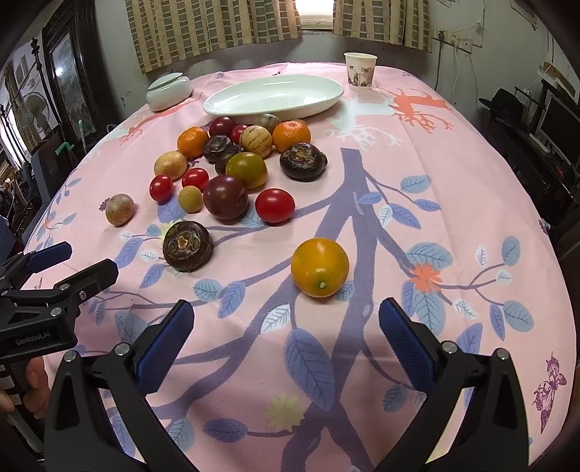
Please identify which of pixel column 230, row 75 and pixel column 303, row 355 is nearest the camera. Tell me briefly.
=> Closer: pixel column 303, row 355
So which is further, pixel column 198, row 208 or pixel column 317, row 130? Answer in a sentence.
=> That's pixel column 317, row 130.
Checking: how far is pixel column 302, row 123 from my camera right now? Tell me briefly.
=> Around 249 millimetres.
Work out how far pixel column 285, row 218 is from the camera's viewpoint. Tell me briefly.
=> Approximately 185 millimetres.
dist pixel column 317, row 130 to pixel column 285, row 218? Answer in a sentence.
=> They're about 174 millimetres apart.
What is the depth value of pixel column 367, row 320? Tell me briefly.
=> 134 millimetres, roughly.
